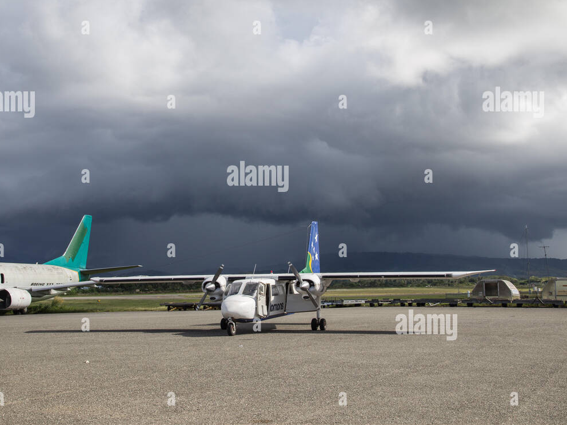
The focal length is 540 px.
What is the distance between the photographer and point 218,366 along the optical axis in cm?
1408

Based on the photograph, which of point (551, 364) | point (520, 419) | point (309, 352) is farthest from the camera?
point (309, 352)

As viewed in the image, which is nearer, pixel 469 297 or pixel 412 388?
pixel 412 388

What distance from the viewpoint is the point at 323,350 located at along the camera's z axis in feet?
58.2

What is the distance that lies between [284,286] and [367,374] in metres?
14.4

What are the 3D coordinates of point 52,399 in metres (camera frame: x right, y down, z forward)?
(-4.36, 3.52, 9.96)

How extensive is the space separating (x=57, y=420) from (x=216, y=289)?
18.4 metres

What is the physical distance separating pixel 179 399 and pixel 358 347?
996 centimetres

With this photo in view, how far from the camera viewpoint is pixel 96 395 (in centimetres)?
1029

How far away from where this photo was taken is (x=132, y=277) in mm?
31733

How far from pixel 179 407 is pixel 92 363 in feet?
21.8

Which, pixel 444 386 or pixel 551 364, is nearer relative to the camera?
pixel 444 386

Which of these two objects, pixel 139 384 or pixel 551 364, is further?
pixel 551 364

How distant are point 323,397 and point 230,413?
2.09 meters

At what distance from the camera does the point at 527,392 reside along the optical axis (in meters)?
10.6

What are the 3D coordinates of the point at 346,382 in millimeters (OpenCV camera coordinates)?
(1353, 3668, 11690)

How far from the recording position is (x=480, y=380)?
467 inches

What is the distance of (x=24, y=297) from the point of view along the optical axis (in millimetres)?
42410

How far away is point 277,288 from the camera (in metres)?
26.1

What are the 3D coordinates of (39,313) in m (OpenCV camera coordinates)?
(-21.95, 9.13, 47.25)

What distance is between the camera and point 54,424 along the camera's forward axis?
8.08 meters

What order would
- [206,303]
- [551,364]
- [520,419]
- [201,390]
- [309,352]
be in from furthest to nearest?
[206,303] > [309,352] > [551,364] > [201,390] > [520,419]

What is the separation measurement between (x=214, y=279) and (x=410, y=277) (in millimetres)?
9770
